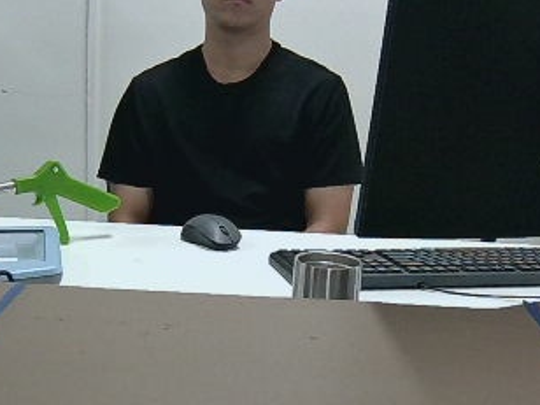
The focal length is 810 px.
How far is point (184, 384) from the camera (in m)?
0.466
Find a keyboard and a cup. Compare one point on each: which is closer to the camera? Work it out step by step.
Keyboard: at (435, 265), depth ≈ 109.0 cm
Cup: at (323, 274), depth ≈ 66.4 cm
Comparison: 66.4 < 109.0
Closer: cup
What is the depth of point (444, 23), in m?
0.650
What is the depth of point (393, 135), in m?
0.671
